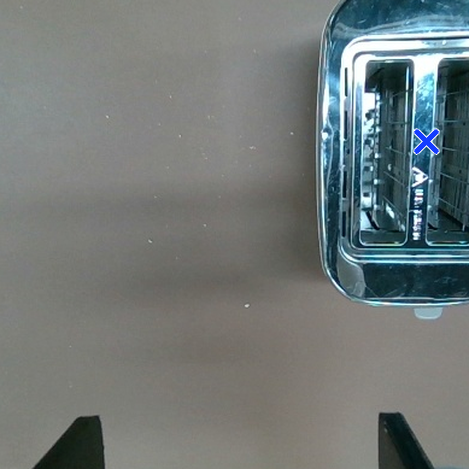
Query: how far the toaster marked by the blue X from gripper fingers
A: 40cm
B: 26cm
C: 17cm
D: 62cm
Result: B: 26cm
